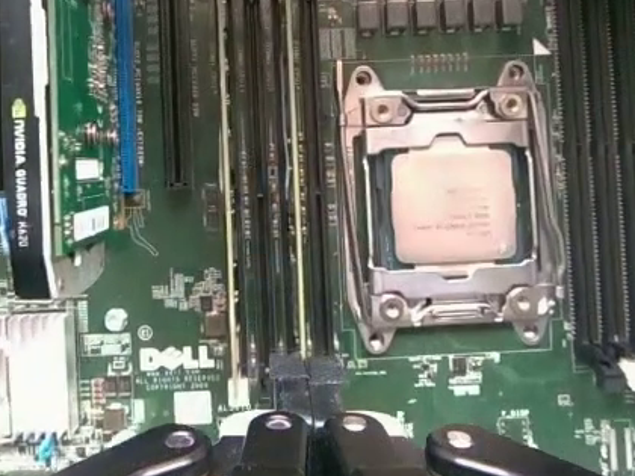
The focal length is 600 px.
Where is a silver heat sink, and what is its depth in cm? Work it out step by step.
Position in the image: (5, 375)
Edges: (0, 315), (4, 438)
Apparent span = sqrt((4 - 0)^2 + (438 - 315)^2) = 123 px
True span: about 4.3 cm
Distance = focal length * true span / apparent span = 600 * 4.3 / 123 = 21.0 cm
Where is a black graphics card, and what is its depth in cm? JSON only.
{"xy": [27, 130], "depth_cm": 14.7}
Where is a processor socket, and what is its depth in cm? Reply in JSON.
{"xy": [451, 206], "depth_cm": 21.0}
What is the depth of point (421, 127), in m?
0.212
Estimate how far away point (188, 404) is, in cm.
21.4
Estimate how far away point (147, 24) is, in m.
0.218
